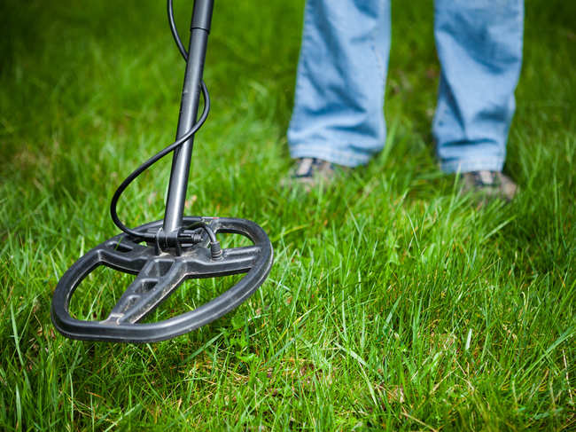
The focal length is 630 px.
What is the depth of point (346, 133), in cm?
144.3
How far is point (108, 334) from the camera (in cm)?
82.8
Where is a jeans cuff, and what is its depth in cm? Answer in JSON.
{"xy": [329, 154], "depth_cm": 143.0}
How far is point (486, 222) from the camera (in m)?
1.238
